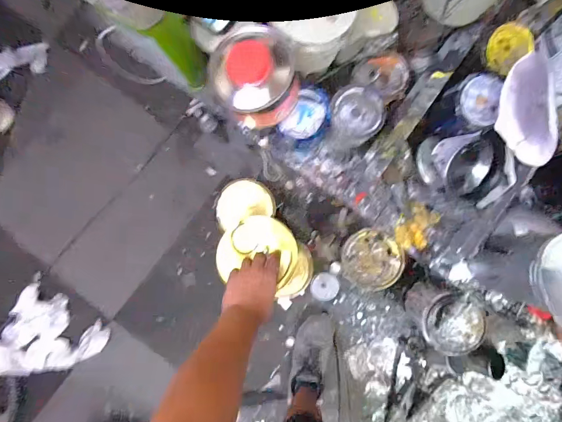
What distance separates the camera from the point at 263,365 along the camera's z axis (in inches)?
43.64

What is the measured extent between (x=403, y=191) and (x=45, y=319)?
1.19m

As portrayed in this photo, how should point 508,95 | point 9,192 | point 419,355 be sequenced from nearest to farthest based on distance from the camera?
point 508,95 → point 419,355 → point 9,192

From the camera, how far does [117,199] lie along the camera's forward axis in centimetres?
113.2

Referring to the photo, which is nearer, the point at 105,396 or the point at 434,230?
the point at 434,230

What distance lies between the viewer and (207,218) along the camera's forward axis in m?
1.13

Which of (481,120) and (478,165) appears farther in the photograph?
(478,165)

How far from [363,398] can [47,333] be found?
104.9 centimetres

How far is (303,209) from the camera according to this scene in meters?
1.10

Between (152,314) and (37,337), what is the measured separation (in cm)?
37.5

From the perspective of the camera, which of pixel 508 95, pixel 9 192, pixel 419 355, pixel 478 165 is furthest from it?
pixel 9 192

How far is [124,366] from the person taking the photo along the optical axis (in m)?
1.12

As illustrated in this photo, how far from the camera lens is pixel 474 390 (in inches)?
41.55

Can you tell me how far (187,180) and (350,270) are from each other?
62.3cm

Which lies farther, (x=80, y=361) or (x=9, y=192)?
(x=9, y=192)

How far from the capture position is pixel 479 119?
432 mm

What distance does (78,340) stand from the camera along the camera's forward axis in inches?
43.44

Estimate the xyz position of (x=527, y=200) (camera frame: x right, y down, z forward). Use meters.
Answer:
(0.406, -0.017, 0.530)

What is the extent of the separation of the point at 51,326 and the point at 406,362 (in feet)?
3.79

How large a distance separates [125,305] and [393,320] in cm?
89.3

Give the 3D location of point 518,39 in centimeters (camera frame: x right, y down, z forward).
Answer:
(31.9, -23.1, 43.3)

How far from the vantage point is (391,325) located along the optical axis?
106.8 cm

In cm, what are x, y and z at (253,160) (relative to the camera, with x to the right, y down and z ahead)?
(-8.8, -16.3, 107.4)
